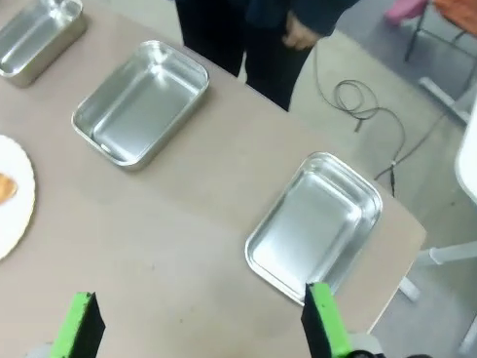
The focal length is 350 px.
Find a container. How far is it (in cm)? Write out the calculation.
Pixel: (314, 226)
Edges: (276, 201), (355, 258)
Size in the image = sqrt((355 - 276)^2 + (258 - 201)^2) = 97 px
Actual size: about 12.9 cm
Depth = focal length * actual size / size in the image = 350 * 12.9 / 97 = 46.5 cm
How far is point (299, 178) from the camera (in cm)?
46.8
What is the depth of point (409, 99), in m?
1.457
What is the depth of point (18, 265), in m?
0.487
